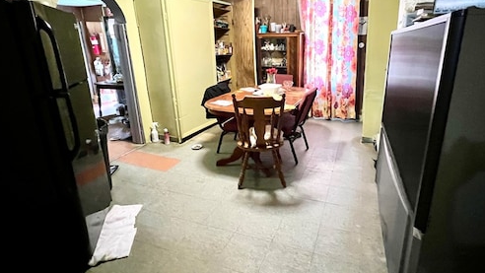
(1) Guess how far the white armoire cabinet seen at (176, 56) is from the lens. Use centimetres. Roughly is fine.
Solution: 328
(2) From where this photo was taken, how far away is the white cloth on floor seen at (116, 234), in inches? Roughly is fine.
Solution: 80
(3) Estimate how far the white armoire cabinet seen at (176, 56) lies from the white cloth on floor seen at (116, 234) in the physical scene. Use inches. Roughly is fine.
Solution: 75
